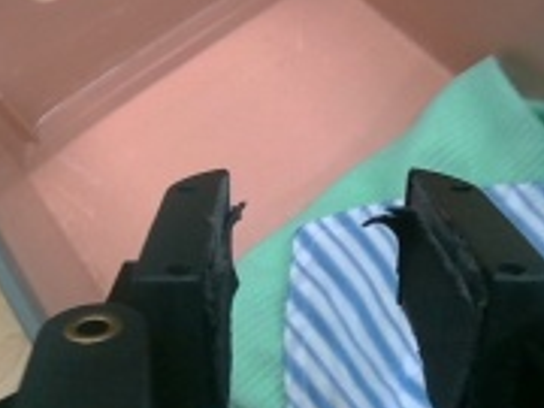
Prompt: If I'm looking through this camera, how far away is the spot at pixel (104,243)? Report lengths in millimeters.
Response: The spot at pixel (104,243) sits about 275 mm away.

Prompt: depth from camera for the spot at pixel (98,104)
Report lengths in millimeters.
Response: 310 mm.

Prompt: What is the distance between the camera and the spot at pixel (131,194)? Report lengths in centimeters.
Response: Maybe 28.5 cm.

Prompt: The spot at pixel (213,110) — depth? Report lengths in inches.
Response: It's about 11.8 in away.

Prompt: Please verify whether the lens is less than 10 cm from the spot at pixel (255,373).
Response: no

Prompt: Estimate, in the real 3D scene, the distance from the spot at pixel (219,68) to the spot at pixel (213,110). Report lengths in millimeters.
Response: Around 24 mm.

